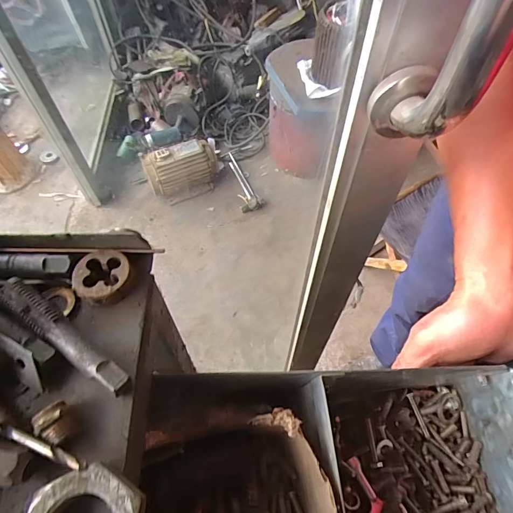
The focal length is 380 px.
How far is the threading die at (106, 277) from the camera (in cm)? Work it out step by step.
Endpoints: (71, 276), (133, 276)
Actual span: about 3.3 cm
Span in the image = 133 - 71 = 62 px
Depth = focal length * actual span / span in the image = 380 * 3.3 / 62 = 20.2 cm
